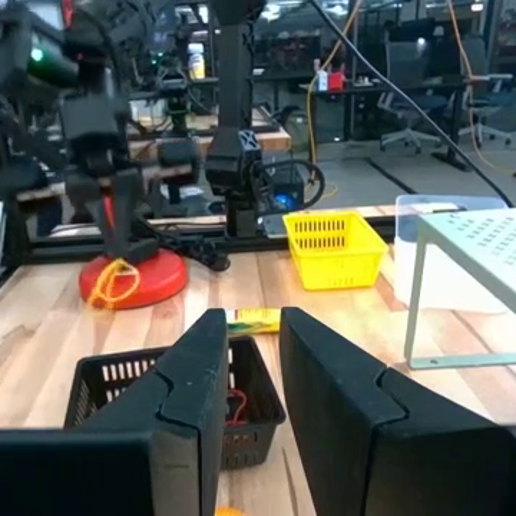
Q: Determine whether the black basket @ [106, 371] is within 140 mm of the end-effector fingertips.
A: no
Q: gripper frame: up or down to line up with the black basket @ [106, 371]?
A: down
